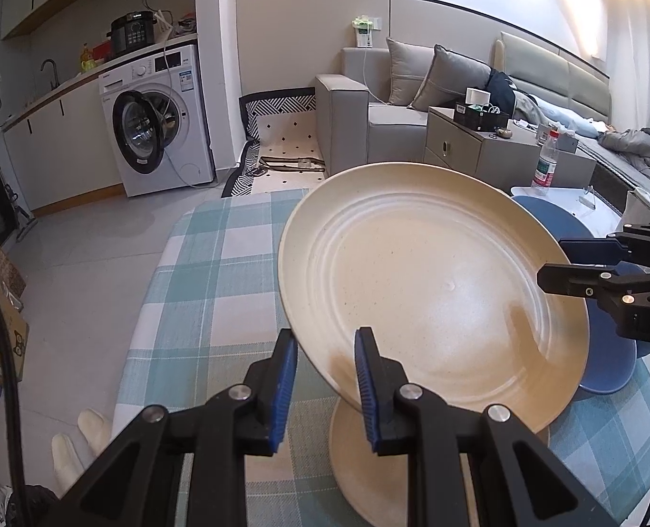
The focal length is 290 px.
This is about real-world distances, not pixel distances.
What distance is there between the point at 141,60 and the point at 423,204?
164.0 centimetres

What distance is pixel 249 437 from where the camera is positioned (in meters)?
0.062

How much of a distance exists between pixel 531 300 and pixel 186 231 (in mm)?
481

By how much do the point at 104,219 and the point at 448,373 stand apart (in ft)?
6.211

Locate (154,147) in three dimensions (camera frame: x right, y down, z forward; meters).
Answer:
(-0.829, -0.560, 1.158)

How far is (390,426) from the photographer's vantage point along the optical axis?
0.219ft

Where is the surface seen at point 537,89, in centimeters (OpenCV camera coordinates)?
(176.0, -144.4, 161.0)

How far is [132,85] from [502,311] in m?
1.737

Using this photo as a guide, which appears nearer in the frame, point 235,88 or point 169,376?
point 169,376

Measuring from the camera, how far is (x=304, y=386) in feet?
0.850

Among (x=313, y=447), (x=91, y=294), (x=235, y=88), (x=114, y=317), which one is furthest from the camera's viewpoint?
(x=235, y=88)

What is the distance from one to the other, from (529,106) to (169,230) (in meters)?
2.111

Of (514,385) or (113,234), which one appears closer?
(514,385)

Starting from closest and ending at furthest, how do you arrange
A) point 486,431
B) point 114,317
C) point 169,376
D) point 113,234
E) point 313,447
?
point 486,431 → point 313,447 → point 169,376 → point 114,317 → point 113,234

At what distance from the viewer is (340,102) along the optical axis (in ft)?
3.848

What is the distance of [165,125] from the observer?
127.2cm

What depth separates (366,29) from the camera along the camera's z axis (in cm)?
143.9

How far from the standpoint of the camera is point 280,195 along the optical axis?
0.531m

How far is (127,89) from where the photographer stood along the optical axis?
1.072 metres

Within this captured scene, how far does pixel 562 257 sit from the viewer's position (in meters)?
0.157

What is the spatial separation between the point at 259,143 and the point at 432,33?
154.4 cm

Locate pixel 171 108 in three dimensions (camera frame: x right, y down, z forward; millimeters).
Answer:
(-808, -814, 1224)

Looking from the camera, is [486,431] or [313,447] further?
[313,447]
